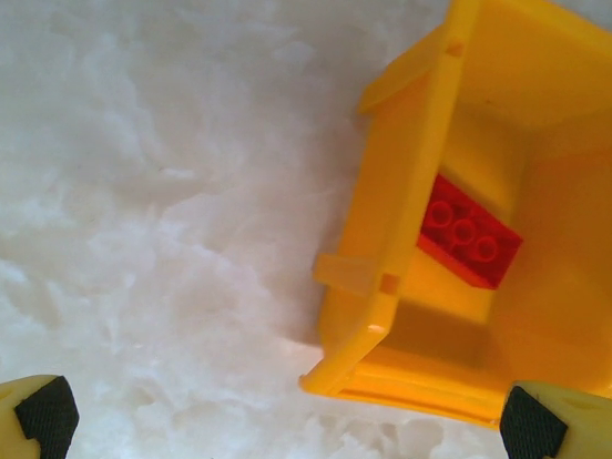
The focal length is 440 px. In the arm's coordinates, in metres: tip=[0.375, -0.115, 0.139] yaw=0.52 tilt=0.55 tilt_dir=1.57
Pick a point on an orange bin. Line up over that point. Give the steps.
Orange bin: at (518, 101)
Going straight down, the gripper lands at: (211, 314)
Gap right in the picture ≈ 0.156 m
Gap up in the picture ≈ 0.110 m
Picture right, in the arm's axes = (cos(yaw), sin(yaw)) = (cos(0.52), sin(0.52)) = (0.868, 0.497)
Picture up, in the arm's axes = (-sin(yaw), cos(yaw)) = (-0.497, 0.868)
Move = gap right · picture right + gap up · picture up = 0.156 · (0.868, 0.497) + 0.110 · (-0.497, 0.868) = (0.081, 0.173) m
New position = tip + move = (0.375, -0.115) + (0.081, 0.173) = (0.456, 0.058) m
Length of the move = √(0.081² + 0.173²) = 0.191 m
Lined up before moving (within 0.02 m)? 0.191 ≥ 0.02, so no
